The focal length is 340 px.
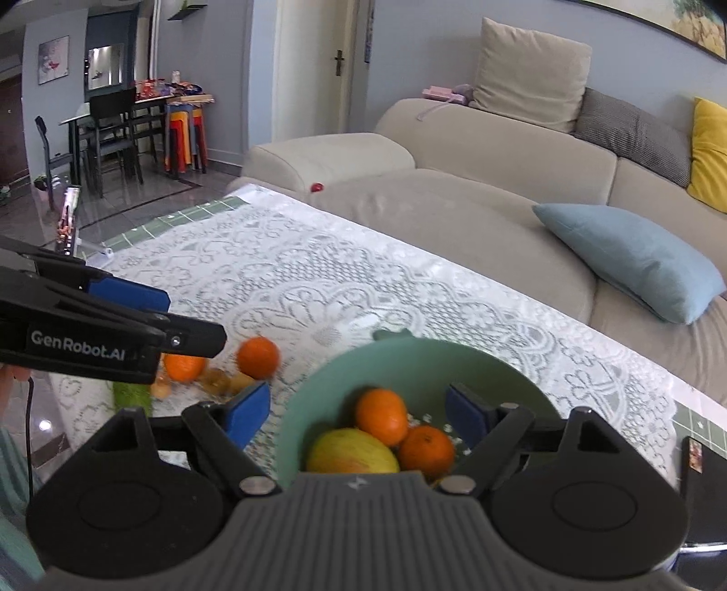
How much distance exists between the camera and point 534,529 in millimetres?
39

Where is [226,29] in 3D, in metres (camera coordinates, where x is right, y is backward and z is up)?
(-1.006, -1.798, 2.109)

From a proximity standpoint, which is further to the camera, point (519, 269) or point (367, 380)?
point (519, 269)

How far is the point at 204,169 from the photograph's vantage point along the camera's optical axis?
2490 millimetres

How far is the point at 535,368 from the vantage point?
0.36m

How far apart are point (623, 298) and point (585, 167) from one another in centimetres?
64.8

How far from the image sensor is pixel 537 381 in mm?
347

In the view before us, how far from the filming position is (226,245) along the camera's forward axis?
55.5 cm

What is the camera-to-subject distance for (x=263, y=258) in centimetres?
52.3

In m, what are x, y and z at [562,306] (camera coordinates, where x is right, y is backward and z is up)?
(0.350, -0.512, 0.001)

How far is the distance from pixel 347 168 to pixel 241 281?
2.214 ft

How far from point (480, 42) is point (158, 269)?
1463 mm

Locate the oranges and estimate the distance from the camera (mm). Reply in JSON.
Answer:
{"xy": [382, 416], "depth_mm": 242}

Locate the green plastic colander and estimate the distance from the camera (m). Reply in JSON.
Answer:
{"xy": [409, 364], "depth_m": 0.270}

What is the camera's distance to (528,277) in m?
0.55

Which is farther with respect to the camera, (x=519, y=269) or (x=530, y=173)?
(x=530, y=173)

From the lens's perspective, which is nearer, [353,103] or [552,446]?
[552,446]

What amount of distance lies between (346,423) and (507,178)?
3.638ft

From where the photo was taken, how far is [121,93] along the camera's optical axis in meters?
1.75
